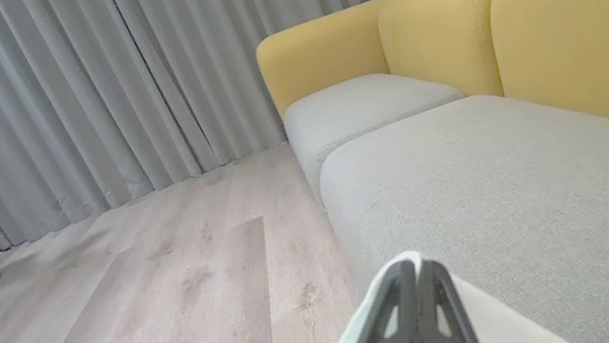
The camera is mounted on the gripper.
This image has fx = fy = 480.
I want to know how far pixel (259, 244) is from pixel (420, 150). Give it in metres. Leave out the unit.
1.00
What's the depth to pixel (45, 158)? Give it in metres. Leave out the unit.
3.34
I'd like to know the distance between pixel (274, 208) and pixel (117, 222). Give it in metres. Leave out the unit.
1.24
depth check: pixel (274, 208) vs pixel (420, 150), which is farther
pixel (274, 208)
